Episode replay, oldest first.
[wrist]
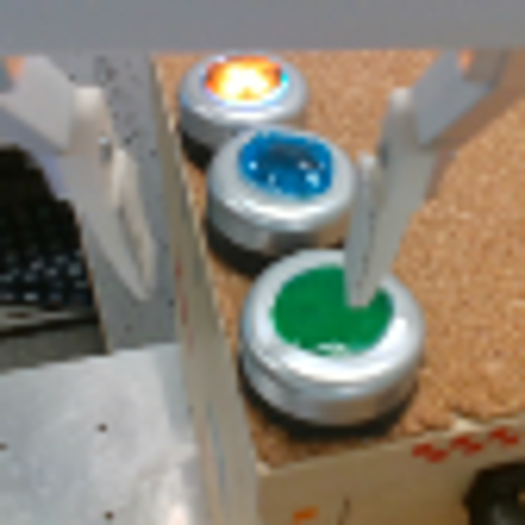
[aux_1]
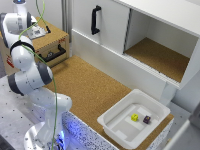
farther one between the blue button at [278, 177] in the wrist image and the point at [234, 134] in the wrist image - The point at [234, 134] in the wrist image
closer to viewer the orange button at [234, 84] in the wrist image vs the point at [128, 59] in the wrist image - The orange button at [234, 84] in the wrist image
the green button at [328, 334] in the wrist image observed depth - 0.230m
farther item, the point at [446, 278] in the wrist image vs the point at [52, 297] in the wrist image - The point at [52, 297] in the wrist image
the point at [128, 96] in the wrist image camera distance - 1.156m
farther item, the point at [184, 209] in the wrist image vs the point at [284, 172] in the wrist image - The point at [184, 209] in the wrist image
